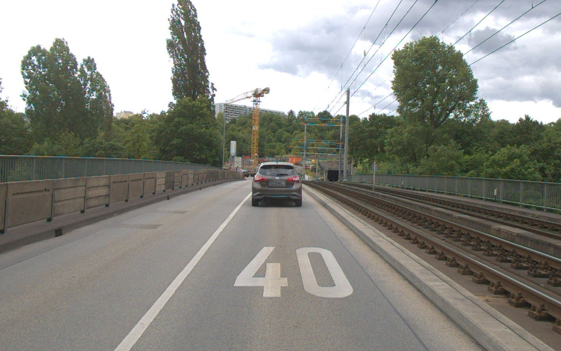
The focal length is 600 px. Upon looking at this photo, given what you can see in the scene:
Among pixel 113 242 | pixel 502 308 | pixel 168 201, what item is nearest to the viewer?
pixel 502 308

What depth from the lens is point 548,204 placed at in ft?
68.7

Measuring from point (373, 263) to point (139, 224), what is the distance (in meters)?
6.90

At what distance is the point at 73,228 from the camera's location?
12.5 meters

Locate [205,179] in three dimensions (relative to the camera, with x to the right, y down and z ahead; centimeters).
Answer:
(-491, 27, 3937)

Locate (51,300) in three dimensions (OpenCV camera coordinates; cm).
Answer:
(-248, 128, 653)

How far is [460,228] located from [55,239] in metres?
8.91

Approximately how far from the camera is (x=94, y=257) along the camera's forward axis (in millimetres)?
9190

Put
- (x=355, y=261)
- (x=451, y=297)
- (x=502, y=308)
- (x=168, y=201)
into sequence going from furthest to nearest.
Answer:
(x=168, y=201) → (x=355, y=261) → (x=451, y=297) → (x=502, y=308)

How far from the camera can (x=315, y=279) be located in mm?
7716

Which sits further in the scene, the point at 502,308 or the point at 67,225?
the point at 67,225

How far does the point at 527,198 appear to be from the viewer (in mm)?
22572

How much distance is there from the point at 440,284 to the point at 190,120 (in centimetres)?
7423

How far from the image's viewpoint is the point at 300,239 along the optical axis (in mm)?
11720

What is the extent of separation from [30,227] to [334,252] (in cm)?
568

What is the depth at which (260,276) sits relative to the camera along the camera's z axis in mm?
7909

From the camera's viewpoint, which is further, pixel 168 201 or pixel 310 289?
pixel 168 201

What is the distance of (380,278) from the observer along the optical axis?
7868mm

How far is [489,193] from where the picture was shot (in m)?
26.8

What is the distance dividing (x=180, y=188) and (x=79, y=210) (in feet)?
46.8

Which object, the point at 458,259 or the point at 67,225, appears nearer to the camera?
the point at 458,259

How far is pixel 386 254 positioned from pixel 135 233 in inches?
210

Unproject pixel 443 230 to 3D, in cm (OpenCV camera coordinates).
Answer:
(385, 123, 1400)
